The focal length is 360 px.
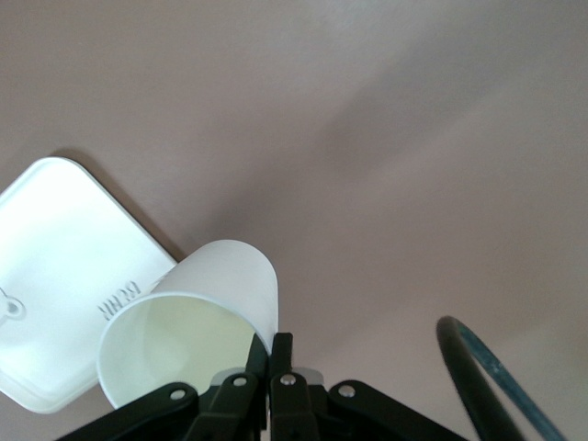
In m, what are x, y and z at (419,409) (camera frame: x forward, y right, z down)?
(0.455, 0.159, 0.242)

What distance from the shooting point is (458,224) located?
36.1cm

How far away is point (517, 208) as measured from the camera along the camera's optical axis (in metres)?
0.35

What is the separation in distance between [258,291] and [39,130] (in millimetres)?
310

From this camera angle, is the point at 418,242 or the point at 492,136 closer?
the point at 492,136

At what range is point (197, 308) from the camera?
0.21 metres

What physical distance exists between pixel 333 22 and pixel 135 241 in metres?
0.28

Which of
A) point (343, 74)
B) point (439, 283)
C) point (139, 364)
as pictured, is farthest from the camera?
point (439, 283)

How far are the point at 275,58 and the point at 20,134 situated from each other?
0.26 meters

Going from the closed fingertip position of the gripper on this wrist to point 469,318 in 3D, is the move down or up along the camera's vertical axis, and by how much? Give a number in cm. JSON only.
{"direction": "down", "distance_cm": 5.0}

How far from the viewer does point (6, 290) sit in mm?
400

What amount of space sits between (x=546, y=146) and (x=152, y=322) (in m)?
0.36

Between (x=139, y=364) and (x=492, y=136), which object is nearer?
(x=139, y=364)

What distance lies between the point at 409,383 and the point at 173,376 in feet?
1.16

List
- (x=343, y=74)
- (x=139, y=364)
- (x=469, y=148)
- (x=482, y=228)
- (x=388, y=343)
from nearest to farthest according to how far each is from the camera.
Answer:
(x=139, y=364), (x=343, y=74), (x=469, y=148), (x=482, y=228), (x=388, y=343)

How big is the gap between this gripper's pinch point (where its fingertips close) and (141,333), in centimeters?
6.5

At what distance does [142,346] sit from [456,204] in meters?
0.31

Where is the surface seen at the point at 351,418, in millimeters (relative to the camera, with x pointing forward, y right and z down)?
(101, 16, 56)

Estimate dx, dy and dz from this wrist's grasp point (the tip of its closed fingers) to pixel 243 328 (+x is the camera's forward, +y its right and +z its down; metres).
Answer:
(0.053, -0.021, 0.005)

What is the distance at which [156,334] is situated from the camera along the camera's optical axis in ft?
0.60

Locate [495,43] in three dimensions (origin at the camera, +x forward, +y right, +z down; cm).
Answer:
(30.0, 17.0, -15.2)

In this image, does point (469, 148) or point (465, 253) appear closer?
point (469, 148)

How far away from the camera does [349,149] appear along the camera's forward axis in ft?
1.10

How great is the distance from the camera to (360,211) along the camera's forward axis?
35.8 centimetres

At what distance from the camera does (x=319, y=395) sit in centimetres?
11.5

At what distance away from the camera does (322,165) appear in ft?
1.12

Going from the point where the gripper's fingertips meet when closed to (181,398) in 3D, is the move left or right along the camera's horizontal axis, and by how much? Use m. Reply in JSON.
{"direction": "left", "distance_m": 0.024}
